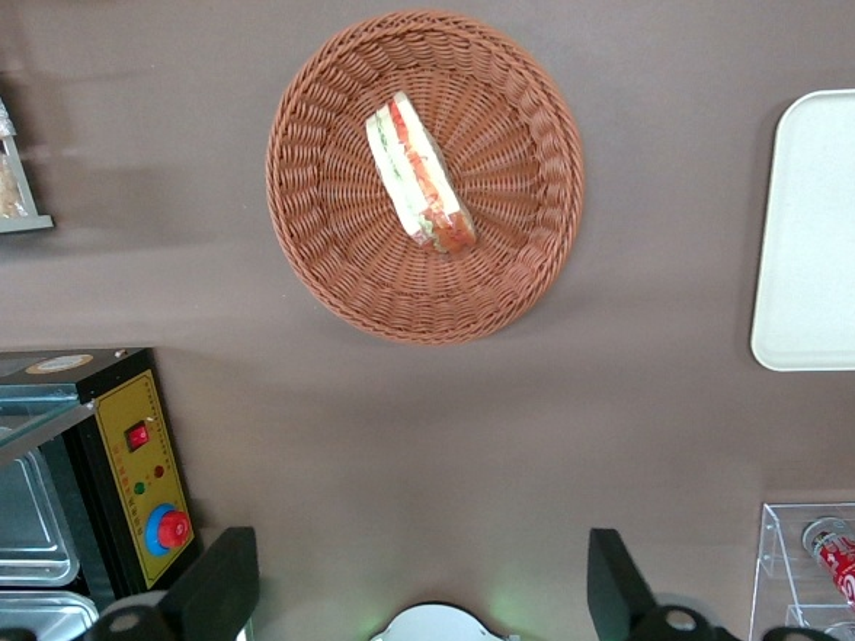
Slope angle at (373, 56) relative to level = 51°
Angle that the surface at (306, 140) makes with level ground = 55°
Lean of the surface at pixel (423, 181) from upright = 73°
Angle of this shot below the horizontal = 72°
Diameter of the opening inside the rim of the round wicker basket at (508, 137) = 0.277 m
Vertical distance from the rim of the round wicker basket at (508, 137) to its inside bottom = 0.045 m
